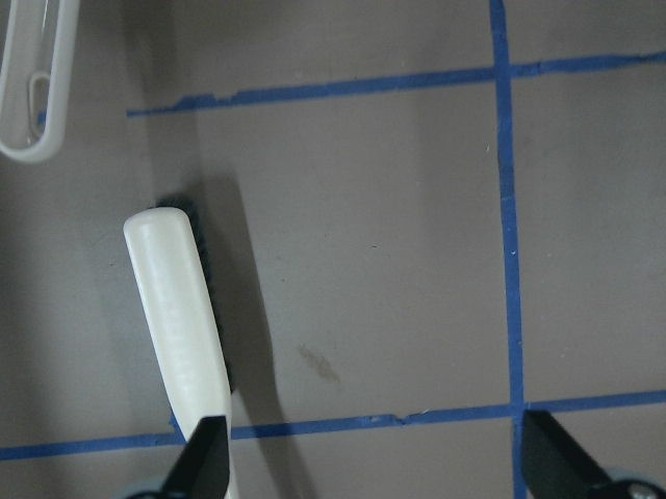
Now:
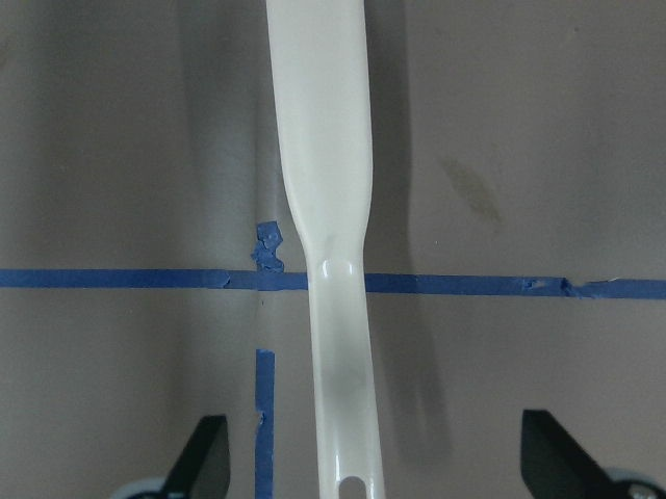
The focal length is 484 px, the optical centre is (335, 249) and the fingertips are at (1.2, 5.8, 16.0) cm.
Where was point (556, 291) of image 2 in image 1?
[387, 423]
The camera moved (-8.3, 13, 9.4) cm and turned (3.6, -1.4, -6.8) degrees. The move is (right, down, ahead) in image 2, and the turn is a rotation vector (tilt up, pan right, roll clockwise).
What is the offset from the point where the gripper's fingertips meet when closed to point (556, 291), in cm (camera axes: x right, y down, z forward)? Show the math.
Match in image 1: (387, 423)
Lens distortion: small
Corrected for the turn = (387, 423) rotated by (-3.6, 1.4, 6.8) degrees = (377, 464)
Disparity in x = 377 - 556 = -179 px
Pixels from centre = 377 - 335 = 42 px
Depth = (focal length × move right - pixels from centre × move ahead) / disparity = (484 × (-8.3) - 42 × 9.4) / (-179) = (-4017.2 - 394.8) / (-179) = -4412 / (-179) = 24.6 cm
Right of the camera = (x - centre x) × depth / focal length = (556 - 335) × 24.6 / 484 = 11.2 cm
Down from the camera = (y - centre y) × depth / focal length = (291 - 249) × 24.6 / 484 = 2.1 cm
From the fingertips = (right, down, depth) - fingertips = (11.2, 2.1, 24.6) - (1.2, 5.8, 16.0) = (10.0, -3.7, 8.6) cm
Is that point where the fingertips would close? no
